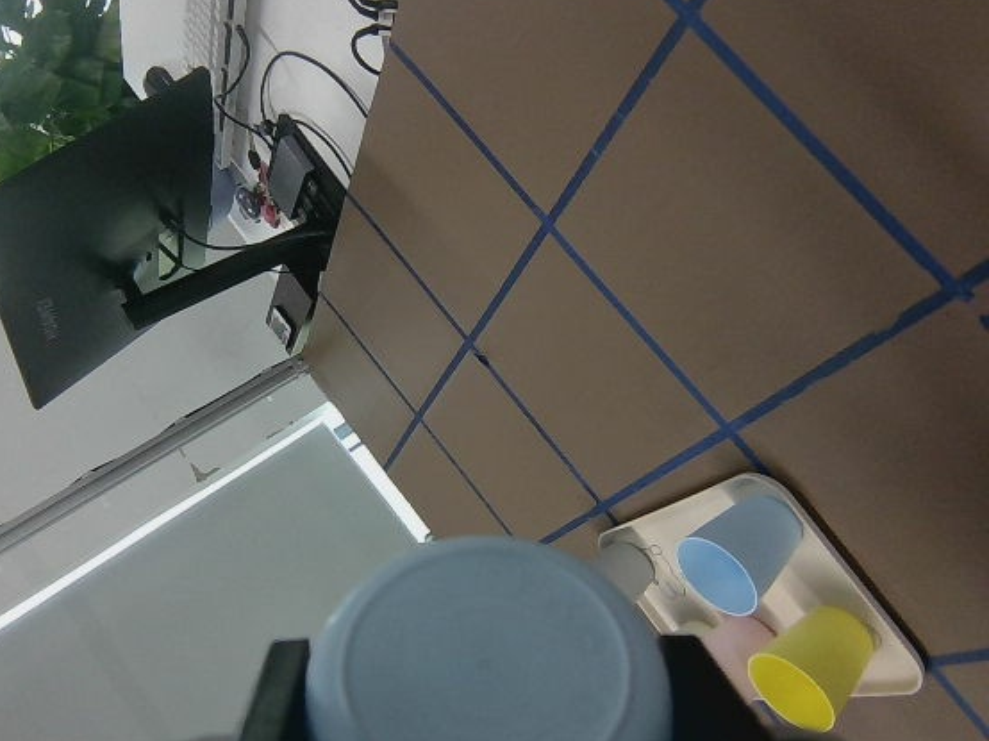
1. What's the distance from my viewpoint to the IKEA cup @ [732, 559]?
64.3 centimetres, roughly.
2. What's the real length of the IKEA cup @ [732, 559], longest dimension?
close to 10.1 centimetres
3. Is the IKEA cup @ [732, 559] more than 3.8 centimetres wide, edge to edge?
yes
